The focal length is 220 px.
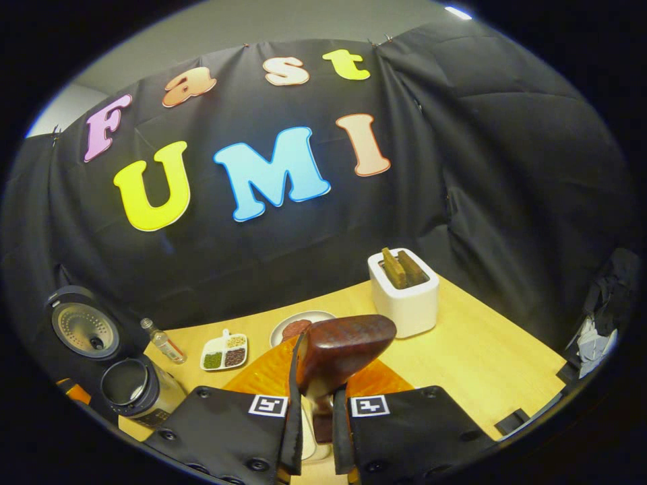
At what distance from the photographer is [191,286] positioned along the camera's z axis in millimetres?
654

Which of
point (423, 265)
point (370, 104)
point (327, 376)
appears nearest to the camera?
point (327, 376)

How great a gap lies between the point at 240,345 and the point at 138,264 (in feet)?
1.683

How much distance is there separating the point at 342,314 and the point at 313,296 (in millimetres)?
212

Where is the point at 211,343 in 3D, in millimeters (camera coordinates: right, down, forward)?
(-342, 352, 533)

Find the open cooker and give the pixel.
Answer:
[129, 384]

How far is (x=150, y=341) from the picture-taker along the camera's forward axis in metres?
0.580

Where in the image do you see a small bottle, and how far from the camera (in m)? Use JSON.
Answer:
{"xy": [162, 344], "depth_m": 0.422}

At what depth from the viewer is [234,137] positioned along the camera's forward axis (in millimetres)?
610

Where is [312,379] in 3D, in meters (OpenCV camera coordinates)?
(-0.004, 0.063, 0.071)

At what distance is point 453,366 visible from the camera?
314 mm

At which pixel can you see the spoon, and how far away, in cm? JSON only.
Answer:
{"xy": [344, 347], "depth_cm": 6.4}

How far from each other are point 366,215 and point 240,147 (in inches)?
21.04

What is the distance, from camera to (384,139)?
76.9 cm

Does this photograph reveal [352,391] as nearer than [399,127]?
Yes

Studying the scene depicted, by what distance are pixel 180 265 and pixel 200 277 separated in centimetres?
8.8

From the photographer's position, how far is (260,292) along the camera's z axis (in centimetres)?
72.8

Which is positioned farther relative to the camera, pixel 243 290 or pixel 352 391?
pixel 243 290

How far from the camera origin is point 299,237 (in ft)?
2.412

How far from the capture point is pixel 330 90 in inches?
26.42
